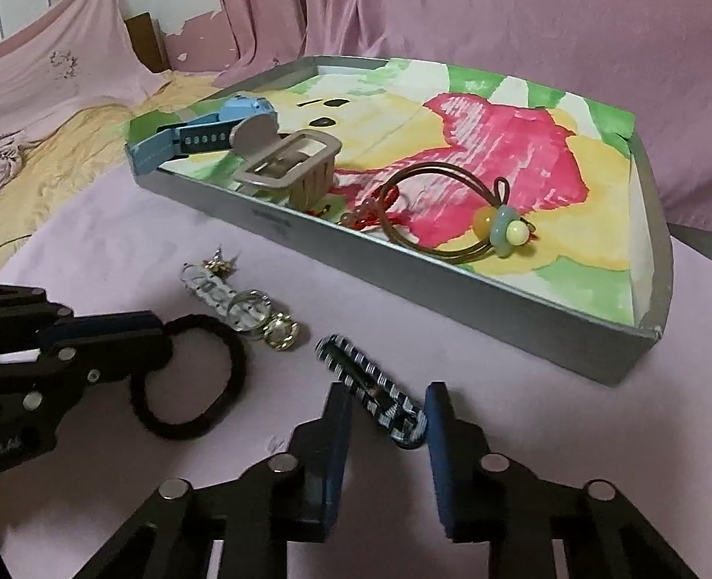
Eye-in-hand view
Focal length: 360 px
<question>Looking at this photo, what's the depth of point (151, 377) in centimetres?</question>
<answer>13.8 cm.</answer>
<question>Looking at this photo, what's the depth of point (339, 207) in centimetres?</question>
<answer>19.8 cm.</answer>
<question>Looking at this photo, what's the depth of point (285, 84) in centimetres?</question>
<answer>34.3 cm.</answer>
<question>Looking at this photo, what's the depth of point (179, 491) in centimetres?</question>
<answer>6.5 cm.</answer>
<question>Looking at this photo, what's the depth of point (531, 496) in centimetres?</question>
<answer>6.1 cm.</answer>
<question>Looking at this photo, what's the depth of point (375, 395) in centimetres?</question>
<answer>12.1 cm.</answer>
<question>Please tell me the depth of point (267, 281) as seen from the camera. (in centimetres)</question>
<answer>16.9 cm.</answer>
